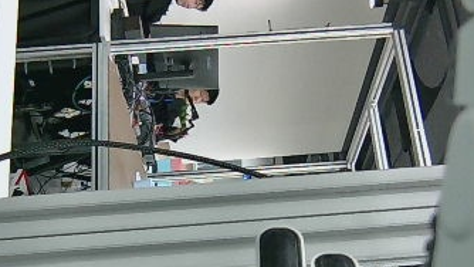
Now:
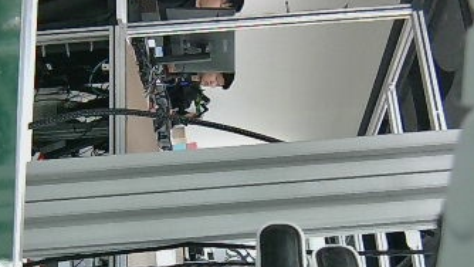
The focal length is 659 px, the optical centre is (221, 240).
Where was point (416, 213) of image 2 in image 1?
[386, 251]
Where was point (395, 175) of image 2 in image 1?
[364, 212]
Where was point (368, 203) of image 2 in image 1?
[338, 241]
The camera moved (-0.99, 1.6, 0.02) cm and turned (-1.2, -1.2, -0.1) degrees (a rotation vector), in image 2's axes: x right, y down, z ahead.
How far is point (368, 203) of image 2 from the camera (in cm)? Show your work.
Match in image 1: (338, 241)
Lens distortion: small
With the camera's turn undone = (338, 241) rotated by (1.2, 1.2, 0.1) degrees = (352, 227)
Shift in y = 227 − 203 = 24 px
Pixels from centre = 227 − 240 = -13 px
Depth = (focal length × move down − pixels from centre × move ahead) / shift = (659 × 1.6 − (-13) × 0.02) / 24 = (1054.4 − (-0.26)) / 24 = 1054.66 / 24 = 43.9 cm
